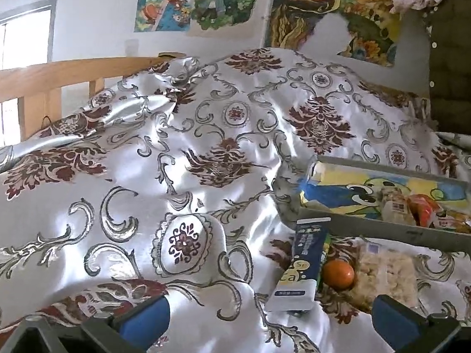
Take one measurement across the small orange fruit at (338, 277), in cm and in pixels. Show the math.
Real size ≈ 3.5 cm
Endpoints: (338, 259), (338, 291)
Size in the image = 291 - 259 = 32 px
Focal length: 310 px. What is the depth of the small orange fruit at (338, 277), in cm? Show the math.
Distance from the camera = focal length * real size / size in the image = 310 * 3.5 / 32 = 33.9 cm
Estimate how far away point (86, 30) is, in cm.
102.8
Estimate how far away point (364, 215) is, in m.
0.49
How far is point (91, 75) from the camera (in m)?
0.59
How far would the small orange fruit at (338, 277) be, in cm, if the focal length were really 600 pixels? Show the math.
Distance from the camera = focal length * real size / size in the image = 600 * 3.5 / 32 = 65.6 cm
